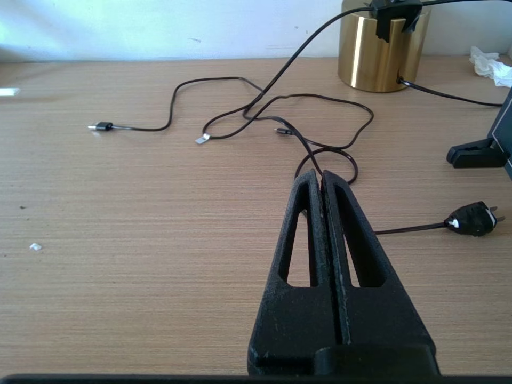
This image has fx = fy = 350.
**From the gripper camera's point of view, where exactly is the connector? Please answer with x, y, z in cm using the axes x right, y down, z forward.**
[-25.4, -9.1, 46.4]

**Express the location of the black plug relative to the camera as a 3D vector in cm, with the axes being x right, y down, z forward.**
[18.1, 2.7, 34.2]

